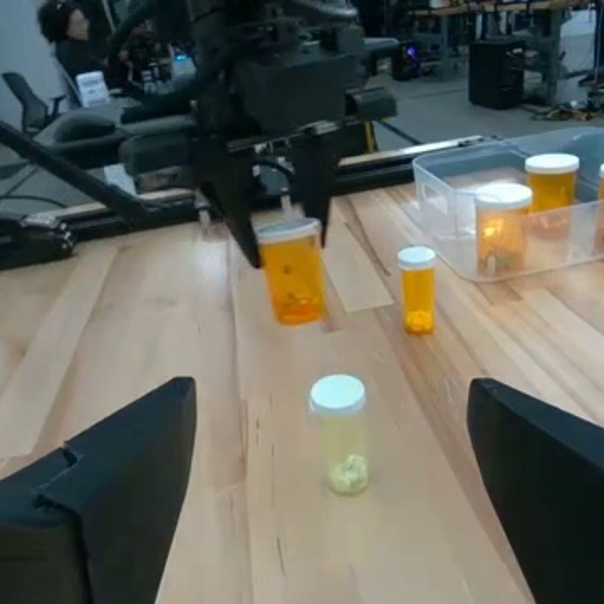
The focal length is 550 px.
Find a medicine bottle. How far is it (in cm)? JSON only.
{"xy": [292, 272], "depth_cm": 37.5}
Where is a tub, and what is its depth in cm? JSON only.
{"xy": [552, 227], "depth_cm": 45.0}
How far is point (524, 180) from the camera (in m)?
0.64
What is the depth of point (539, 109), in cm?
408.6
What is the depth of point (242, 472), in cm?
31.9
